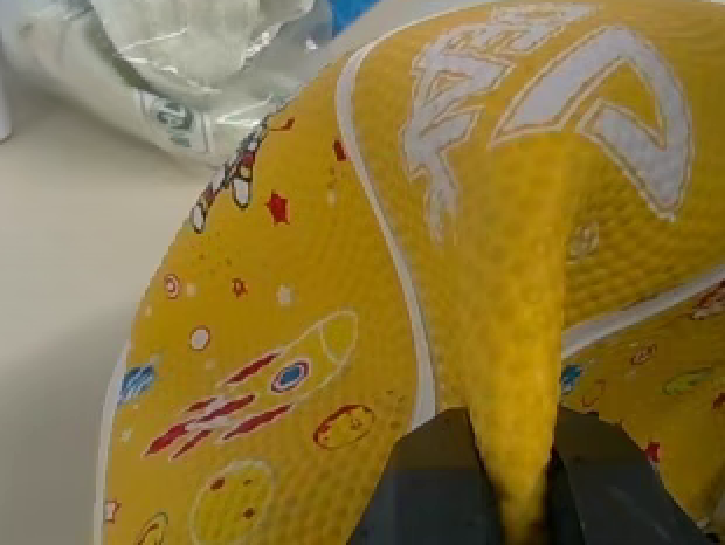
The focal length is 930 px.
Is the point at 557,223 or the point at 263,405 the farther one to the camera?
the point at 263,405

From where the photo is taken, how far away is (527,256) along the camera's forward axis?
0.275ft

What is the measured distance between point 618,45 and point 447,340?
0.140ft

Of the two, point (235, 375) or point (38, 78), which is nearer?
point (235, 375)

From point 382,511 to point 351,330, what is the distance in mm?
58

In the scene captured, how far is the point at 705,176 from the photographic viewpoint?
110 millimetres

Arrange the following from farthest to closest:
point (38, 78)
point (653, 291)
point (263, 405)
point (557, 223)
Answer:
point (38, 78)
point (263, 405)
point (653, 291)
point (557, 223)

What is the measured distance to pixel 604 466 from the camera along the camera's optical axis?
2.99 inches

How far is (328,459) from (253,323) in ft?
0.13

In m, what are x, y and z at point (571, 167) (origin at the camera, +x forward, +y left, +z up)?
(0.093, -0.022, 0.011)

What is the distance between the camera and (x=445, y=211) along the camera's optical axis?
0.10 metres

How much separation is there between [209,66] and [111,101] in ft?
0.12

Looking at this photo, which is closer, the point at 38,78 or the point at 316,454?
the point at 316,454

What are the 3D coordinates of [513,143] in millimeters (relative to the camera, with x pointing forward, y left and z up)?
(95, -16, 13)

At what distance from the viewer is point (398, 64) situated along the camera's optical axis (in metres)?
0.13

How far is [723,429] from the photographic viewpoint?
0.451ft

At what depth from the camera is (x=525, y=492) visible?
0.07 meters

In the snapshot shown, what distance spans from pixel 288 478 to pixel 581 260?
0.05 meters

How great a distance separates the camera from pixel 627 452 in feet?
0.26

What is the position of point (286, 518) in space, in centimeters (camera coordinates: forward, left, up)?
(11.4, 0.9, -3.1)

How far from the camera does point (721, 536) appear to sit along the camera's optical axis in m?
0.14

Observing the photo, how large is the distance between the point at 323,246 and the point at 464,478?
0.228 ft

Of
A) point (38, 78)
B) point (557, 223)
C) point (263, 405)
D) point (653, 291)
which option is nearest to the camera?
point (557, 223)
